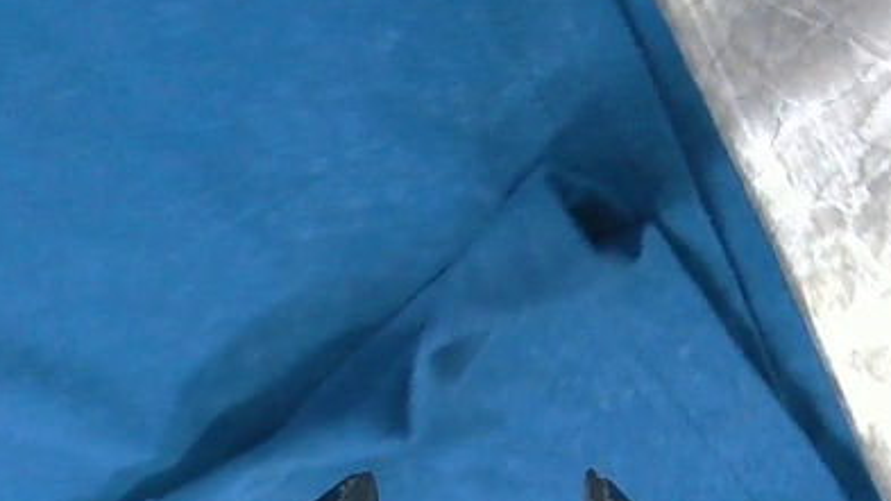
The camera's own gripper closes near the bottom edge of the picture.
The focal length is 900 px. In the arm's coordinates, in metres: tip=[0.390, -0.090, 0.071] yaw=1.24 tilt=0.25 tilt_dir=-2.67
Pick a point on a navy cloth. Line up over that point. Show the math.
Navy cloth: pixel (214, 180)
Going straight down, the gripper lands at: (532, 306)
Gap right in the picture ≈ -0.067 m
Gap up in the picture ≈ 0.025 m
Picture right, in the arm's axes = (cos(yaw), sin(yaw)) = (cos(1.24), sin(1.24)) = (0.325, 0.946)
Picture up, in the arm's axes = (-sin(yaw), cos(yaw)) = (-0.946, 0.325)
Move = gap right · picture right + gap up · picture up = -0.067 · (0.325, 0.946) + 0.025 · (-0.946, 0.325) = (-0.045, -0.055) m
New position = tip + move = (0.390, -0.090) + (-0.045, -0.055) = (0.345, -0.145) m
Distance to move = √((-0.045)² + (-0.055)²) = 0.071 m
Lined up before the move (within 0.02 m)? 0.071 ≥ 0.02, so no
